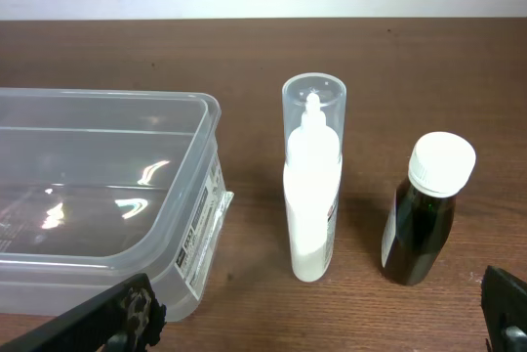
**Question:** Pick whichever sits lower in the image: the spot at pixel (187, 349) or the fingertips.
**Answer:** the spot at pixel (187, 349)

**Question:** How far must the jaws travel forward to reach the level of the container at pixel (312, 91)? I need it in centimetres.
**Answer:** 8 centimetres

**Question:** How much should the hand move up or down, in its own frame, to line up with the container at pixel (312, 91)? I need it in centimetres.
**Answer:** up 4 centimetres

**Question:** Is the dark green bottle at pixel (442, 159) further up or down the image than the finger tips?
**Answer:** up

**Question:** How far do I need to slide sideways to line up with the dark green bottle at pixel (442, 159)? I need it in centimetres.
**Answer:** right 7 centimetres

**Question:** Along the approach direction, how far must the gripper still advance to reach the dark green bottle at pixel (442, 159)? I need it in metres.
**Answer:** 0.07 metres

